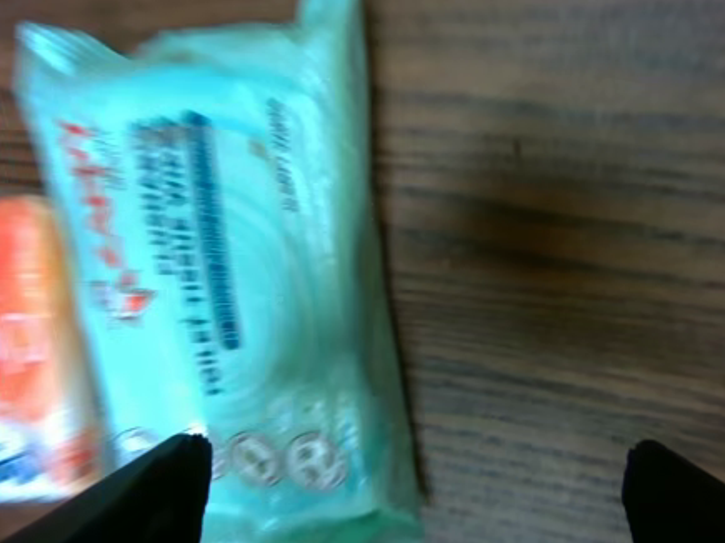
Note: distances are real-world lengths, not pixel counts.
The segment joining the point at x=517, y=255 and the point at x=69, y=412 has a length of 11 cm.
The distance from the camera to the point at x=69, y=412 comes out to 13 cm.
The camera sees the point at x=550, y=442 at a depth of 12 cm.
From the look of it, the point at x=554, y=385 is 12 cm from the camera.
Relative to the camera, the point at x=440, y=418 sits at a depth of 13 cm.
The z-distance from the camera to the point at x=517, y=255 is 12 cm.
